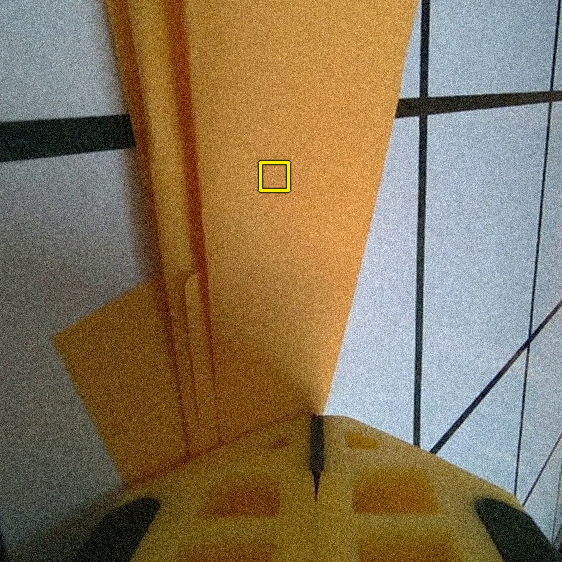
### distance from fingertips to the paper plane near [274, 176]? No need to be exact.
50 millimetres.

